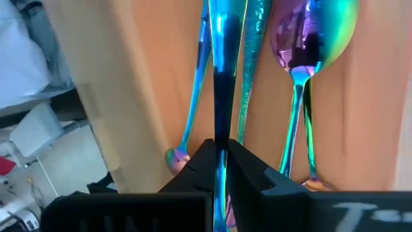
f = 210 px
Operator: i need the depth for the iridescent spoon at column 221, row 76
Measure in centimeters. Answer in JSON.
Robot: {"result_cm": 9.0}
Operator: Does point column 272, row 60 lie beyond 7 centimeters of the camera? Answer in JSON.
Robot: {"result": true}
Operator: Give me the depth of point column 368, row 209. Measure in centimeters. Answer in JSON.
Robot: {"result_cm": 3.5}
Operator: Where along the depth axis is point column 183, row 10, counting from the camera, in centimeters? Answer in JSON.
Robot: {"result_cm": 16.3}
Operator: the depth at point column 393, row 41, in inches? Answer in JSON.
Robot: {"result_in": 4.4}
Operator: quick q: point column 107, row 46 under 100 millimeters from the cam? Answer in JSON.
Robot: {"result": false}
